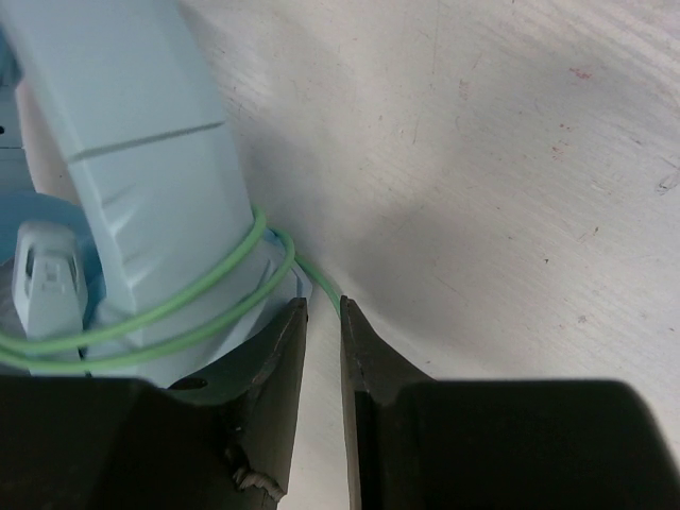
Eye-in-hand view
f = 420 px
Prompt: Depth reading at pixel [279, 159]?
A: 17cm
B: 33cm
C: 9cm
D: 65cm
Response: A

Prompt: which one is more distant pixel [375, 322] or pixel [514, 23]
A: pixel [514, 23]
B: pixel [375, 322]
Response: B

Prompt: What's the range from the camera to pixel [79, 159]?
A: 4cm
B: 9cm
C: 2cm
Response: B

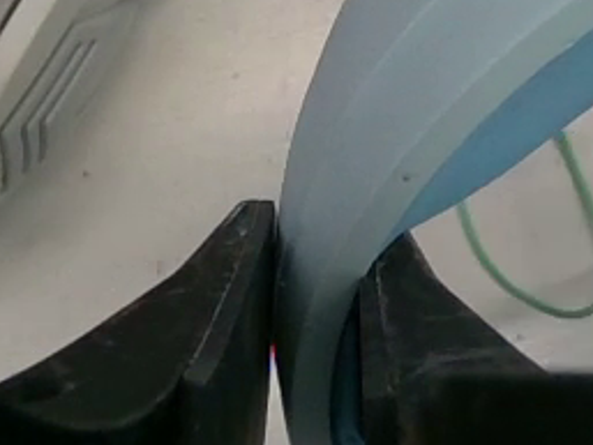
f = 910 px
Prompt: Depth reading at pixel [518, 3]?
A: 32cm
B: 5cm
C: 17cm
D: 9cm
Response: D

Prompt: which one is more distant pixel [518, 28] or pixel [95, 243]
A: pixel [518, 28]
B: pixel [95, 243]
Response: B

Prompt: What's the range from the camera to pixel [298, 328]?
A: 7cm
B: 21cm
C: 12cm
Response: C

